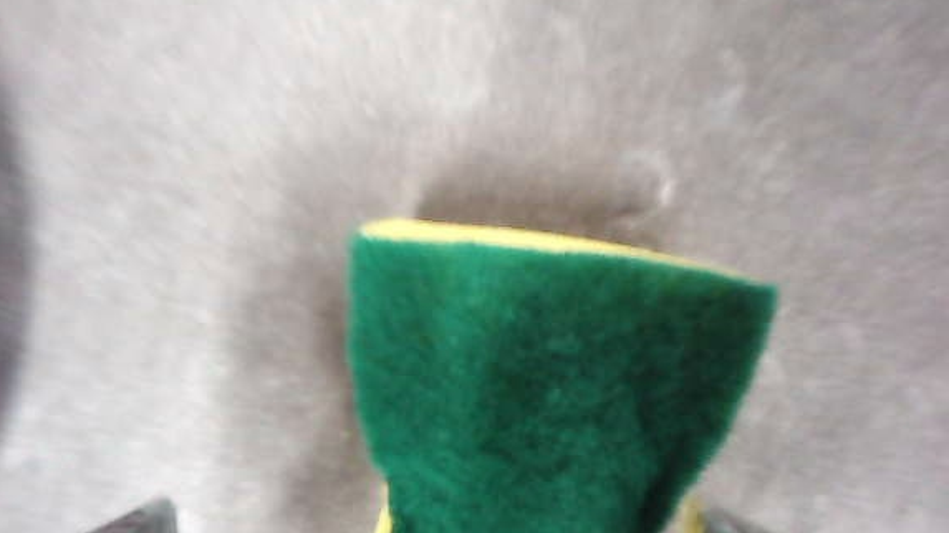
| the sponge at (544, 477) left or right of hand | Right |
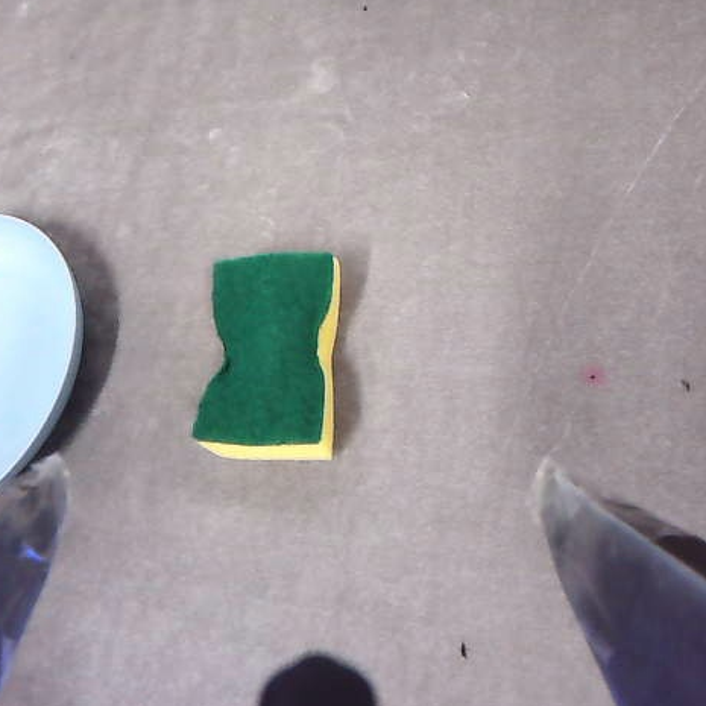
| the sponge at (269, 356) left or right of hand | Left |
